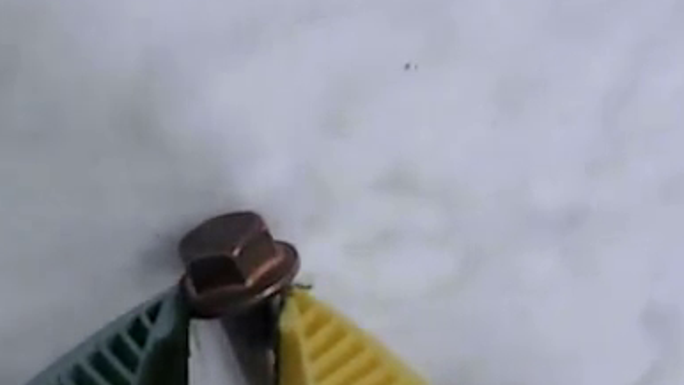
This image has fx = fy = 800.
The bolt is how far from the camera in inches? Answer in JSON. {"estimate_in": 4.5}
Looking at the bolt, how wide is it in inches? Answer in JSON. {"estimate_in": 0.6}
